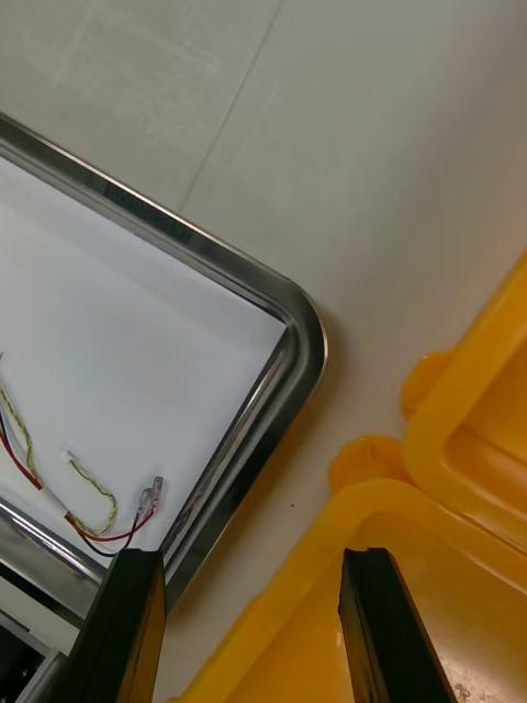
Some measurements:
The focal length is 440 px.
Looking at this photo, would you say the spot at (87, 357) is nearer to the camera than the spot at (172, 234)? Reply YES or NO. -> NO.
I'm checking: the spot at (412, 542) further than 0.55m from the camera? Reply YES or NO. -> NO.
I'm wondering how far the spot at (43, 116) is from the spot at (53, 637). Round it. -> ~0.36m.
Tell me how far into the scene the spot at (415, 557) sits, measured from the camera. Round it. -> ~0.25m.
Of the spot at (43, 517) and the spot at (43, 116), which has the smaller depth? -> The spot at (43, 116).
How much distance separates the camera from the spot at (53, 637)? Round it. -> ~0.32m.
